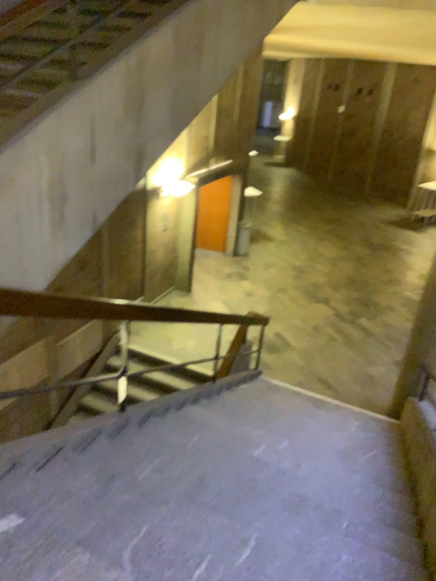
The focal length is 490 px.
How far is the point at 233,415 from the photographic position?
4.26 metres

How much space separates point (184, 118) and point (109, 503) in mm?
2555

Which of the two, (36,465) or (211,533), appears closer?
(211,533)

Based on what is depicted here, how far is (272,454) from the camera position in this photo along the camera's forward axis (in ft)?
11.6

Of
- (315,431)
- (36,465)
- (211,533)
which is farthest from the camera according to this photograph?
(315,431)

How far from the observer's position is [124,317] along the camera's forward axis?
2.71 m

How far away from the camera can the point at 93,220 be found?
2.79 metres

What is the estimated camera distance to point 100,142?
8.71ft

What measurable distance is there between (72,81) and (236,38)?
194 centimetres

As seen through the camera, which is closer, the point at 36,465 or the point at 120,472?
the point at 36,465

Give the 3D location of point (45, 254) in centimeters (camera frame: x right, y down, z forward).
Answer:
(-86, -15, 245)

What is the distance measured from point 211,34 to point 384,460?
3.68 meters

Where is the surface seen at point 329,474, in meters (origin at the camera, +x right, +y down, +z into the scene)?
(0.79, 1.33, 3.41)

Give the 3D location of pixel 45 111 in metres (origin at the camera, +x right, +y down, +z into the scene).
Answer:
(-0.81, -0.81, 2.28)

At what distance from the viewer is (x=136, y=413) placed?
3.52m

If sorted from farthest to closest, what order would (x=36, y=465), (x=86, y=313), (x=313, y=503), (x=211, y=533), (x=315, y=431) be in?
1. (x=315, y=431)
2. (x=313, y=503)
3. (x=86, y=313)
4. (x=36, y=465)
5. (x=211, y=533)

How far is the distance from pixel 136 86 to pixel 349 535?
9.02 feet

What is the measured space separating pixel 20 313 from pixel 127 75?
149 cm

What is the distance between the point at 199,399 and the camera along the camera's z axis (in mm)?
4461

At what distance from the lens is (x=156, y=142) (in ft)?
10.6

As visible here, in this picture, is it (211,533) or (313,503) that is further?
(313,503)

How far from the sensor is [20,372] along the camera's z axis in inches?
90.0

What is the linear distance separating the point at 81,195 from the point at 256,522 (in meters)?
1.90
